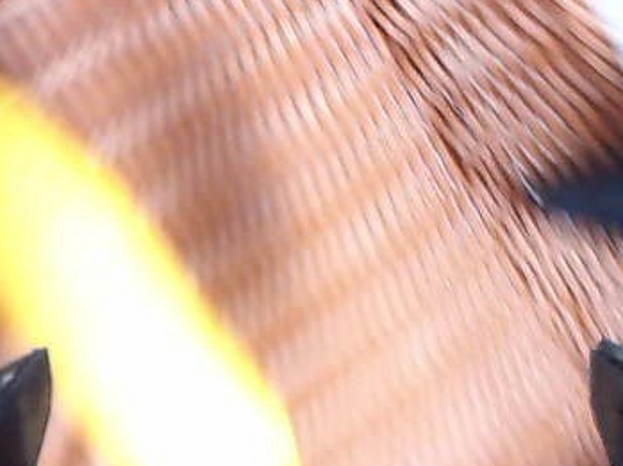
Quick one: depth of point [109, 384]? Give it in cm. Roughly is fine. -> 12 cm
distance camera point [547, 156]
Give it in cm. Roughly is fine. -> 26 cm
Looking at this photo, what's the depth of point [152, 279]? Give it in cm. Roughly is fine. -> 26 cm
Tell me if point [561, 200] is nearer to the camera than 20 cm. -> no
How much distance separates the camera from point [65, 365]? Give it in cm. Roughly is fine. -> 25 cm
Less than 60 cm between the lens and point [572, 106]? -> yes
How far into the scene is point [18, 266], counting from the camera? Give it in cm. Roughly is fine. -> 25 cm
